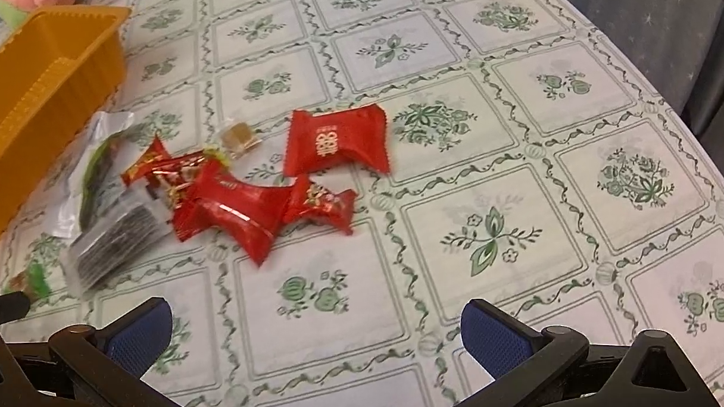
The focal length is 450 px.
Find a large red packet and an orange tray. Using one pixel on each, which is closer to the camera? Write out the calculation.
Large red packet: pixel (328, 140), depth ≈ 26.3 cm
Orange tray: pixel (57, 62), depth ≈ 46.3 cm
Comparison: 26.3 < 46.3
Closer to the camera: large red packet
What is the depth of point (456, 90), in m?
0.290
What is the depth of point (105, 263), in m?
0.261
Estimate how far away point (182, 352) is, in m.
0.232
